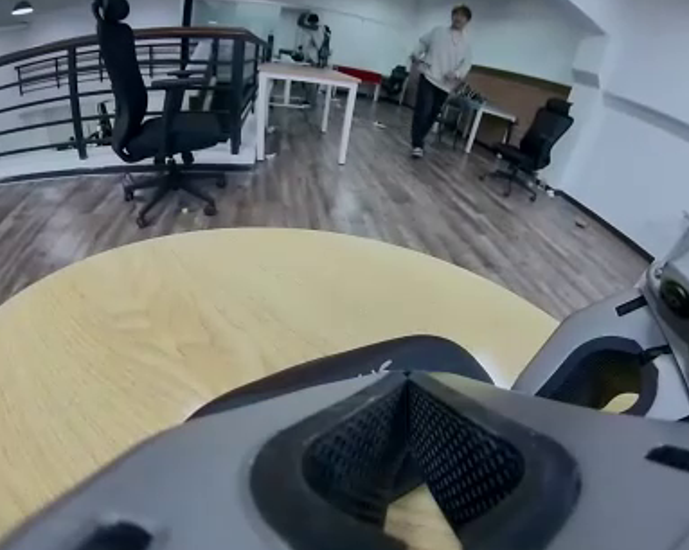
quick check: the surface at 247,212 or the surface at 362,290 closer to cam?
The surface at 362,290.
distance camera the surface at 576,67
1.90 m.
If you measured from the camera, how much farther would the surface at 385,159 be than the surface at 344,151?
0.41 m.
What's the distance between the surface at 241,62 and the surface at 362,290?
2.15 m.
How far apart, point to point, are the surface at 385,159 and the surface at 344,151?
0.61 m.
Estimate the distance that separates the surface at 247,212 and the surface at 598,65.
3.86 m.
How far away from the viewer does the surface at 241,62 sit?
1.57 m.
